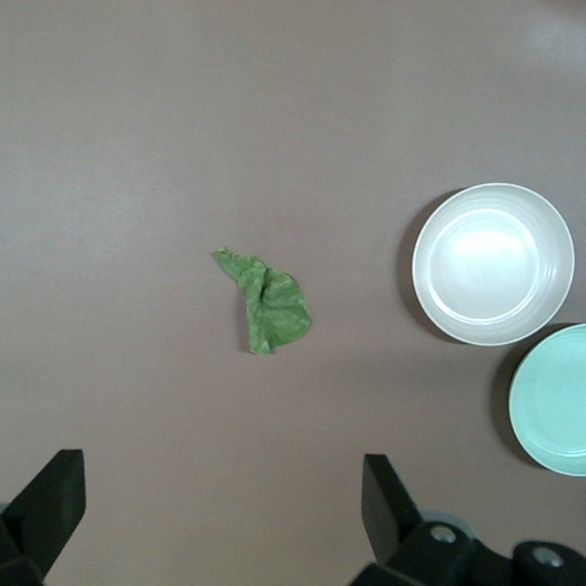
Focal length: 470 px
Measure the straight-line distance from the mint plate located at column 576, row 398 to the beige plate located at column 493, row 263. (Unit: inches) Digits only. 8.3
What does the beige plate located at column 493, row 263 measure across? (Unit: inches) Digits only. 7.8
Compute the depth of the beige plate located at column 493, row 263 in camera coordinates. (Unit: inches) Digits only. 23.2
